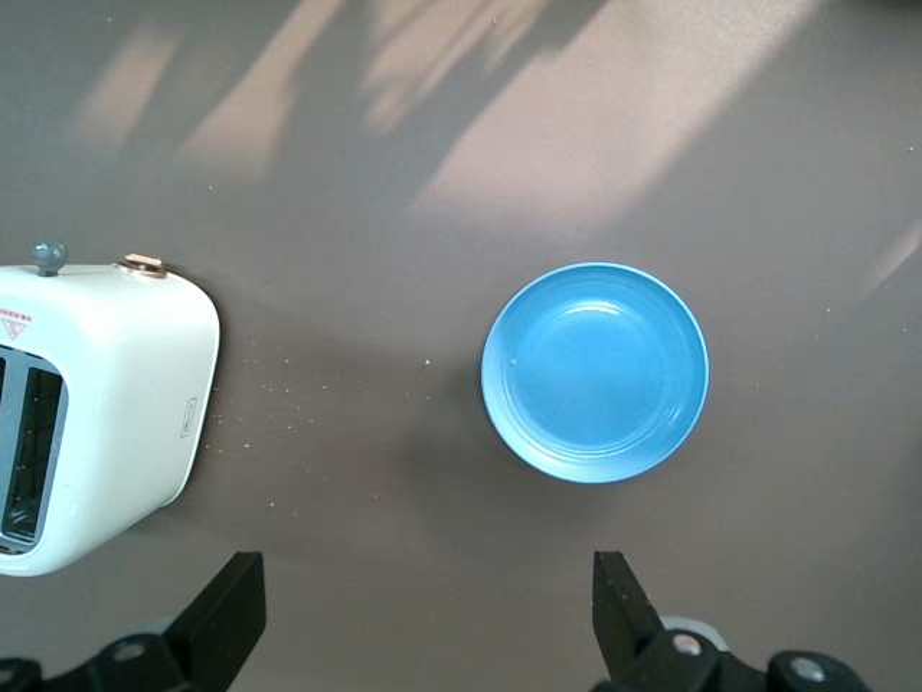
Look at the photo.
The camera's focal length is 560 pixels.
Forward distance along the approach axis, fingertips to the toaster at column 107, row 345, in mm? 221 mm.
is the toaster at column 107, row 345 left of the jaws Yes.
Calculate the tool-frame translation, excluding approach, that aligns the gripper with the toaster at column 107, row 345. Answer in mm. Left 237 mm / up 48 mm.
